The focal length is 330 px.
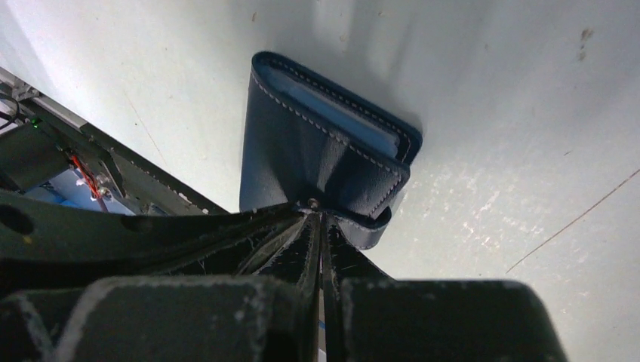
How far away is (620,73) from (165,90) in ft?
0.685

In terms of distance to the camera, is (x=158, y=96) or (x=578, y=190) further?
(x=158, y=96)

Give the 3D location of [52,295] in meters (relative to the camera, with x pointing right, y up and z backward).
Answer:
(-0.049, -0.020, -0.058)

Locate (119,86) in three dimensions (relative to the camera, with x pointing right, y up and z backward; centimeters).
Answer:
(-14.5, 6.9, -22.9)

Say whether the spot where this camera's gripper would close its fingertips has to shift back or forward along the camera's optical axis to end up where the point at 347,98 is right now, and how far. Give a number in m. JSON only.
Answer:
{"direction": "back", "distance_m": 0.025}

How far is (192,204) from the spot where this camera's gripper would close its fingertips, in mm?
176

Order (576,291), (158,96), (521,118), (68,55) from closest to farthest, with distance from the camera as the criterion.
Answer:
1. (521,118)
2. (576,291)
3. (158,96)
4. (68,55)

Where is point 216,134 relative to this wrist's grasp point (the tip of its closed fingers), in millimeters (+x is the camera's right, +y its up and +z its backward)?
(-64, 46, -47)

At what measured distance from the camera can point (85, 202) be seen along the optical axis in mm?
550

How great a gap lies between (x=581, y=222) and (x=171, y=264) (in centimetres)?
13.1

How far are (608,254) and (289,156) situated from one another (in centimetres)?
12.1

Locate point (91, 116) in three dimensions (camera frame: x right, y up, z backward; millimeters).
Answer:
(-213, 61, -297)

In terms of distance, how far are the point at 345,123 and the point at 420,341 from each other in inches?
4.04

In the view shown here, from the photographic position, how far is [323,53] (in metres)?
0.121

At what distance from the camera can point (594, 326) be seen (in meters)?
0.129

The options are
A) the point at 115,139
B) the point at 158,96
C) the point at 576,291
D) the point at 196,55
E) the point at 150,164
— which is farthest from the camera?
the point at 115,139

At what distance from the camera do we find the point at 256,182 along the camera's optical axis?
0.165m

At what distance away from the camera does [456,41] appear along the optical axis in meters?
0.094

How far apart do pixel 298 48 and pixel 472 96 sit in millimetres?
66

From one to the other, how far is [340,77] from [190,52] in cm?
8.7

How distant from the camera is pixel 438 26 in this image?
3.70 inches

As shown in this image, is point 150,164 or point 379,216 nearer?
point 379,216

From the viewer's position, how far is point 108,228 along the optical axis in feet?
0.284

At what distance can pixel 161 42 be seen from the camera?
171mm

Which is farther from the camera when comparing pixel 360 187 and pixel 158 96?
pixel 158 96

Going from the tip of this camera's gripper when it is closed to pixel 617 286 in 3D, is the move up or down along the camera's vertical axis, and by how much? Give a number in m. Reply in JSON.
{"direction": "down", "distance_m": 0.020}

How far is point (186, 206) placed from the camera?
292mm
